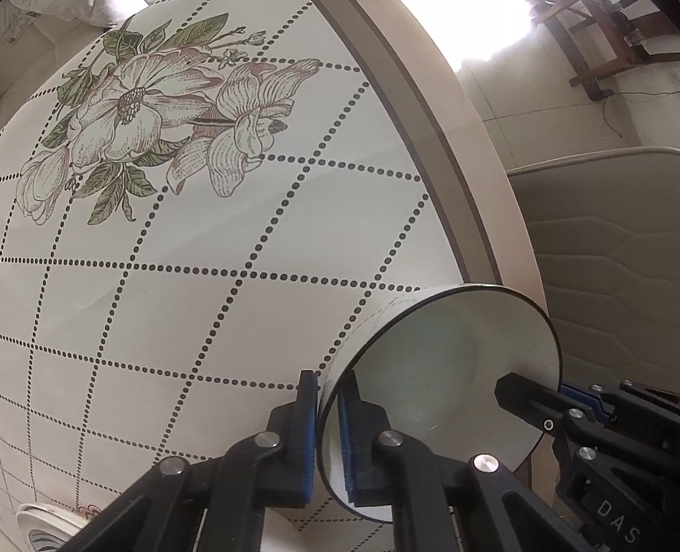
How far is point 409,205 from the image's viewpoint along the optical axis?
0.150 metres

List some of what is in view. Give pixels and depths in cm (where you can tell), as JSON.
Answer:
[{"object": "white bowl", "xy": [443, 359], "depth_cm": 15.3}, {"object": "flowered tablecloth", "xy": [201, 309], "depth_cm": 14.0}, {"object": "stacked dish", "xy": [51, 525]}, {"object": "padded chair", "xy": [624, 268]}]

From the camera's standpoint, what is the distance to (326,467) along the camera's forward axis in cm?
10.0

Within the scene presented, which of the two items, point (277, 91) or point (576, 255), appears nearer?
point (277, 91)

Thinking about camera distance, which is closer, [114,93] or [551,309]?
[114,93]

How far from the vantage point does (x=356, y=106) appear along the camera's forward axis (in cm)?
14.0

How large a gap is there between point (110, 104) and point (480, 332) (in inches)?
9.37

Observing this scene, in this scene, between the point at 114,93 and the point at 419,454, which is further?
the point at 114,93

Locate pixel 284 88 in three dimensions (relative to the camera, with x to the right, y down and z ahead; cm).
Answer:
(-2.7, -9.6, 13.3)

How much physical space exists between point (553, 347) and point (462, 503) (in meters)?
0.083

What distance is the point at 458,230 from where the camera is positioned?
0.510ft

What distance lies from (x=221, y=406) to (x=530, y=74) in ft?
4.855

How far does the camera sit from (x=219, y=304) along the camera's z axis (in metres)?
0.141

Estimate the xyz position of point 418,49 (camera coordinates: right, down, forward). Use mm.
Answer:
(47, -132, 140)

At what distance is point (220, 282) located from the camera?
0.460 ft

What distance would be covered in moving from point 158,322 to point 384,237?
123mm

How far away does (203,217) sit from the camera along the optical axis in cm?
13.5

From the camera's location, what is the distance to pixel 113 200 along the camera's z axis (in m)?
0.125
